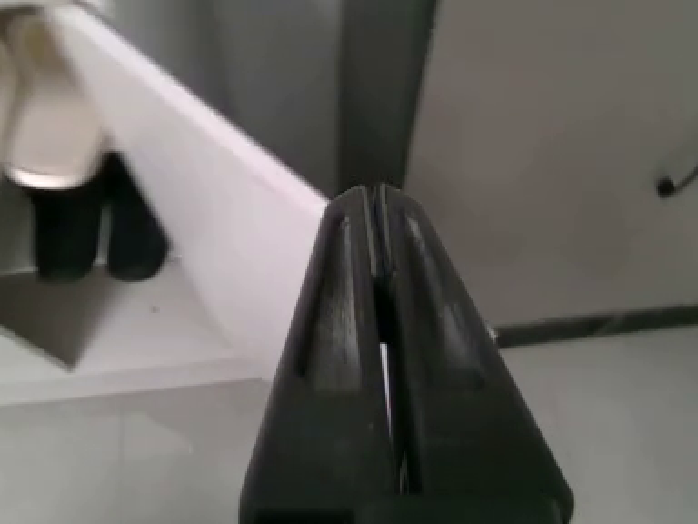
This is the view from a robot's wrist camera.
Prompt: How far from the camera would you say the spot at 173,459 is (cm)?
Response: Roughly 101.8 centimeters.

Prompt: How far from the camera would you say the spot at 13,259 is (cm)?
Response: Roughly 74.9 centimeters.

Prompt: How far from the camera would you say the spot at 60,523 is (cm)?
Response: Roughly 99.0 centimeters.

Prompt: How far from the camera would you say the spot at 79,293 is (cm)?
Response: Roughly 95.5 centimeters.

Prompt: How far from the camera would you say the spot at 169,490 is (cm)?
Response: Roughly 100.4 centimeters.

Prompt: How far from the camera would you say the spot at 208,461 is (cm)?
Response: Roughly 101.8 centimeters.

